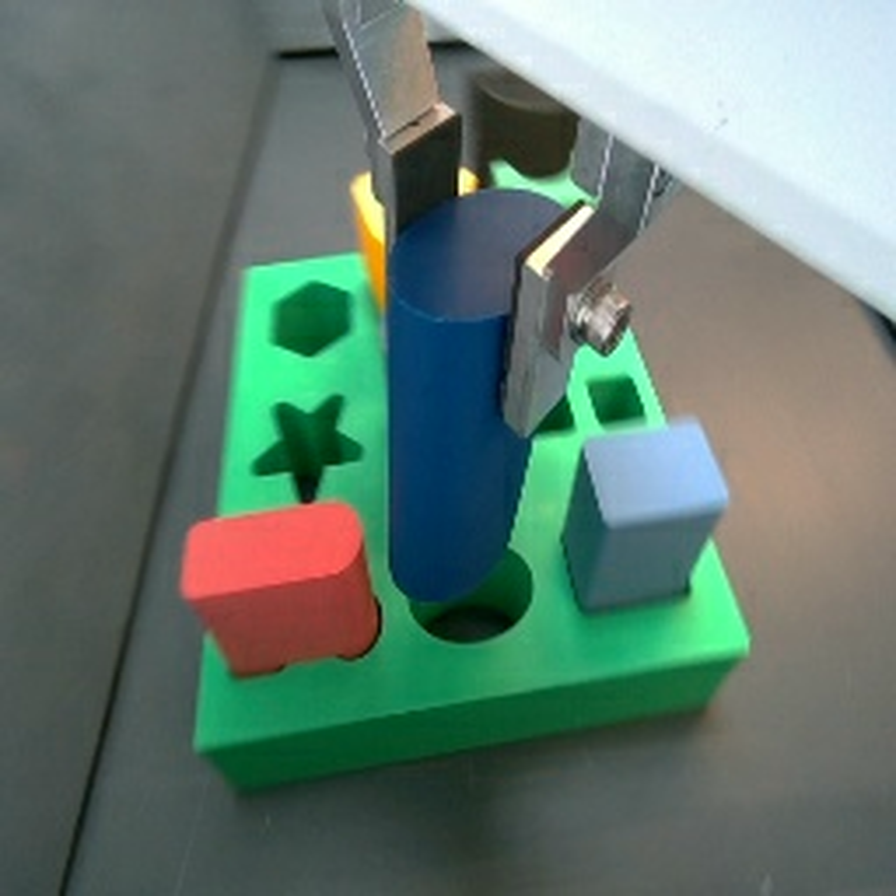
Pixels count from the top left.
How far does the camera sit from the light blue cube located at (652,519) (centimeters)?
20.0 centimeters from the camera.
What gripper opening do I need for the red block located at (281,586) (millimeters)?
I'd say 63 millimeters.
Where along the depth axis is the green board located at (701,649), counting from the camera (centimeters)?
Looks like 22.7 centimeters.
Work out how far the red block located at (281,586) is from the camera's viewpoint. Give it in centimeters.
I'd estimate 19.1 centimeters.
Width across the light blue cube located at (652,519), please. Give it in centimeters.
The light blue cube located at (652,519): about 6.4 centimeters.
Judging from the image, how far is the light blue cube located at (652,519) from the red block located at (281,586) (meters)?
roughly 0.134 meters
